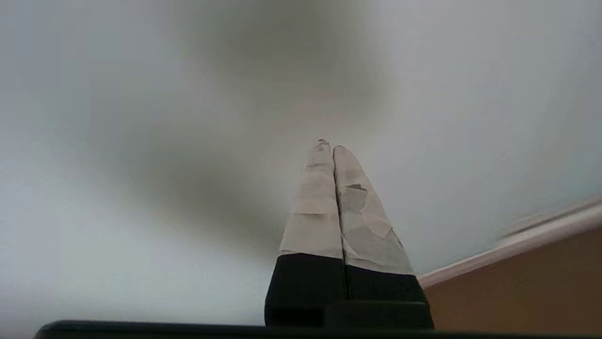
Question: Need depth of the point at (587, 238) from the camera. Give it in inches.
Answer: 32.2 in.

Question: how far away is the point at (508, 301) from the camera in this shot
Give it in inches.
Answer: 30.8 in.

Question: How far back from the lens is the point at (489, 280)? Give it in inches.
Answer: 32.1 in.

